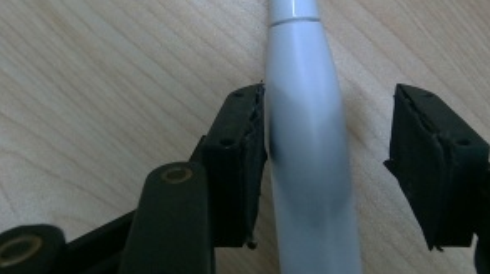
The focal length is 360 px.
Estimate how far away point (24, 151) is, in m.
0.114
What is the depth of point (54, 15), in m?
0.116
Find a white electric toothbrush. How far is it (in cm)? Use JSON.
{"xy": [305, 132], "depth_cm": 8.9}
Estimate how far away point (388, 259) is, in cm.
12.7
